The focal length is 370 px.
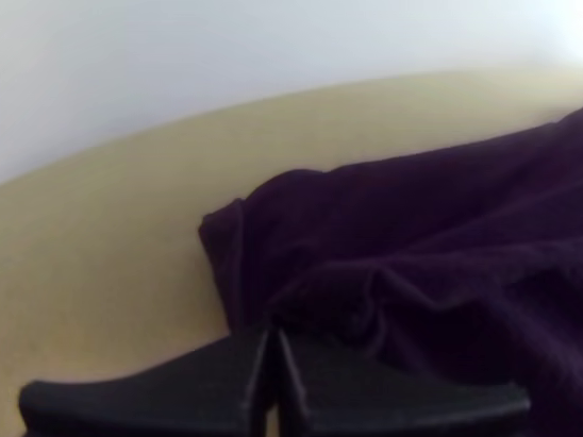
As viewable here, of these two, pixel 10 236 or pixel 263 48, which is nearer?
pixel 10 236

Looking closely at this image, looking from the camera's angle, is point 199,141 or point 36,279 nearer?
point 36,279

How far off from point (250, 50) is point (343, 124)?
0.177 metres

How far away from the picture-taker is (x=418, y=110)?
11.68 inches

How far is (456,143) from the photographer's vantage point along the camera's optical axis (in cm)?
26.2

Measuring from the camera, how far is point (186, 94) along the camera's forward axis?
0.397m

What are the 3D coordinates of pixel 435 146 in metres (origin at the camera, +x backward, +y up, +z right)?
(-0.261, 0.056, 0.110)

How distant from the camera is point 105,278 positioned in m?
0.199

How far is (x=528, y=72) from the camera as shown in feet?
1.182

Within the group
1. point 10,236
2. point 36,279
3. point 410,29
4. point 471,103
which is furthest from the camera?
point 410,29

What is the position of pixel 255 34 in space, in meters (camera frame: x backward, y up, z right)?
(-0.374, 0.207, -0.037)

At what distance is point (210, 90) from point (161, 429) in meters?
0.415

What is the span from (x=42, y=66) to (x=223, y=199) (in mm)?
288

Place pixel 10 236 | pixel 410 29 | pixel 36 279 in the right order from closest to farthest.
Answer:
pixel 36 279
pixel 10 236
pixel 410 29

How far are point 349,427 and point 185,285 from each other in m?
0.169

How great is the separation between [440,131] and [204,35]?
0.858 ft

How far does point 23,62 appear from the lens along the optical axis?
11.72 inches

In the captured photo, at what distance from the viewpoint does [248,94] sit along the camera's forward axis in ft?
1.384

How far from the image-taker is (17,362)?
0.160m

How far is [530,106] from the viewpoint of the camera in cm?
30.4

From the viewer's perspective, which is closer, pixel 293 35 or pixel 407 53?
pixel 293 35

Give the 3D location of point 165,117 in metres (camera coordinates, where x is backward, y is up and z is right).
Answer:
(-0.407, 0.122, -0.148)

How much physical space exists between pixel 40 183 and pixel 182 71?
19.8 cm
